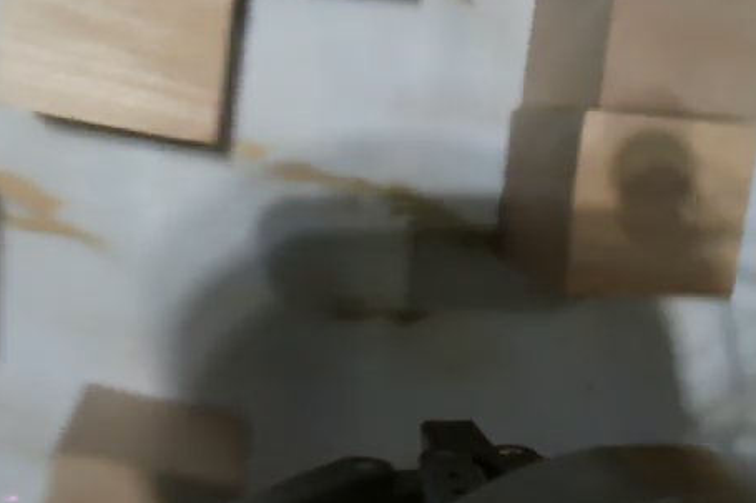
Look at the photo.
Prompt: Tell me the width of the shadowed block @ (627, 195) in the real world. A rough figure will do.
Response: 6 cm, roughly.

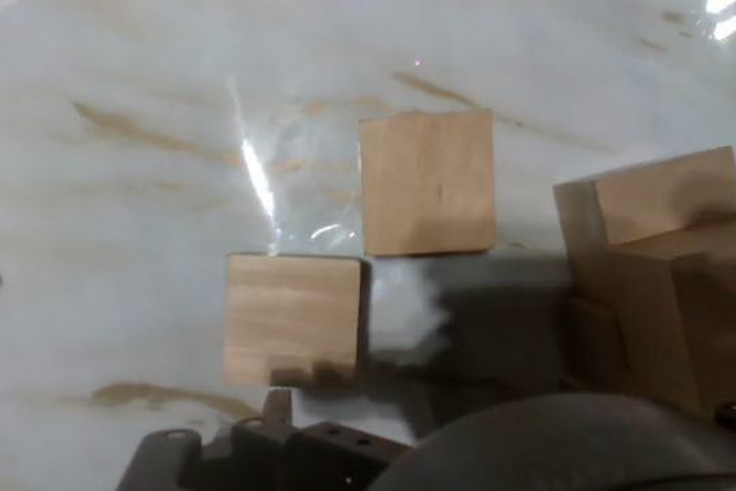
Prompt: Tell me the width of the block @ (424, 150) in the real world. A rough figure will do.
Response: 6 cm, roughly.

